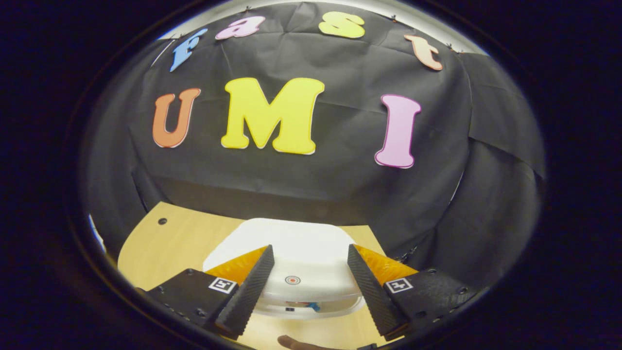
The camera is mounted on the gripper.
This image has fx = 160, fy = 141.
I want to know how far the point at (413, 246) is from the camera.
Its depth is about 73 cm.
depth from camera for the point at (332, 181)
It's roughly 58 cm from the lens.
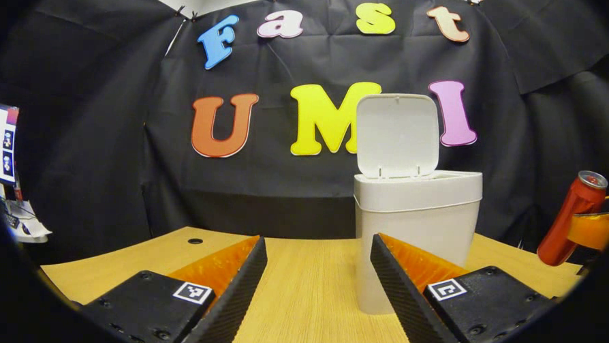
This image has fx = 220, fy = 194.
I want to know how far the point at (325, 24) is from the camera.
Its depth is about 75 cm.
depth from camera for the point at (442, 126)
It's roughly 66 cm from the lens.
